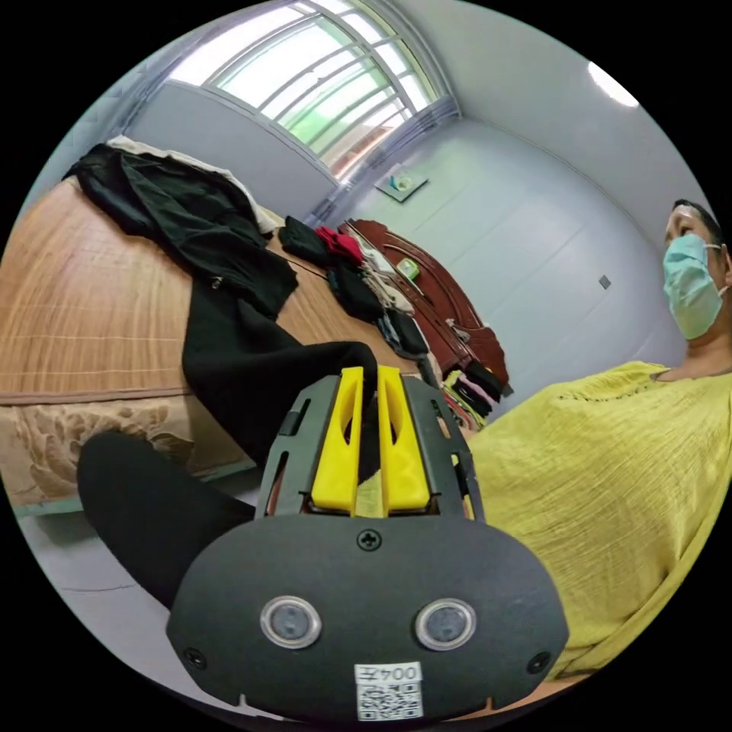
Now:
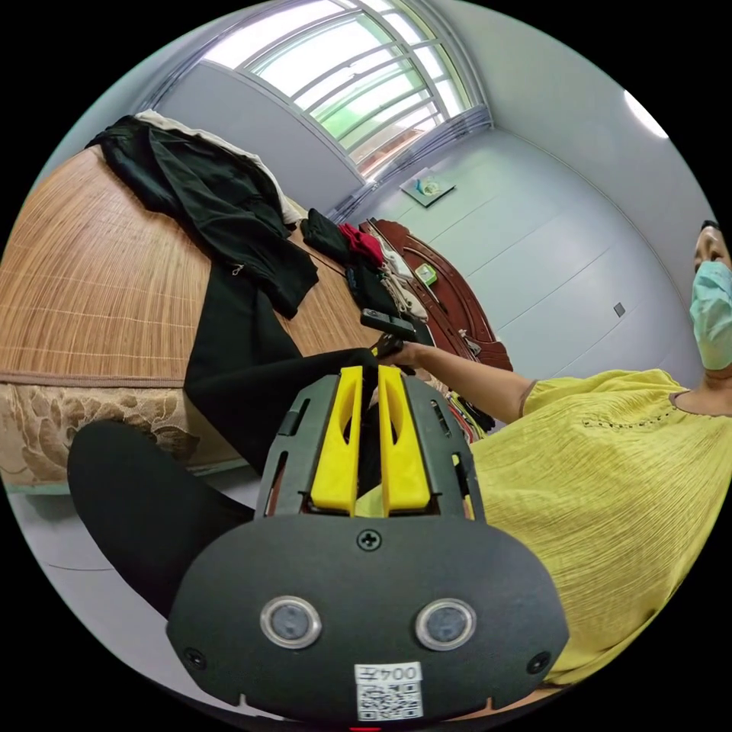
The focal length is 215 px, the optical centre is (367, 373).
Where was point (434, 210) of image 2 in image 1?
[409, 204]
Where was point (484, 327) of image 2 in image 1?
[471, 314]
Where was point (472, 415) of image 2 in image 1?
[467, 402]
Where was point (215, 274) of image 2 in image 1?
[196, 288]
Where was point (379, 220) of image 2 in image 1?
[357, 220]
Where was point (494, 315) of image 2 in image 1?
[479, 301]
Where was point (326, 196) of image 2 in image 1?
[300, 202]
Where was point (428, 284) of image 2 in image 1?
[410, 278]
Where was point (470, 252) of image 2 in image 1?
[449, 242]
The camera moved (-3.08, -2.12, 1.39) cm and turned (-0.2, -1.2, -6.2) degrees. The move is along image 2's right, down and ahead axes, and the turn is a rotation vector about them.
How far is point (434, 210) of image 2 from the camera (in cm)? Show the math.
Match in image 1: (409, 204)
Lens distortion: too large to triangulate
Estimated depth: about 231.4 cm
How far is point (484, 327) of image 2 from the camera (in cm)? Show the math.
Match in image 1: (471, 314)
Lens distortion: too large to triangulate
Estimated depth: about 195.2 cm
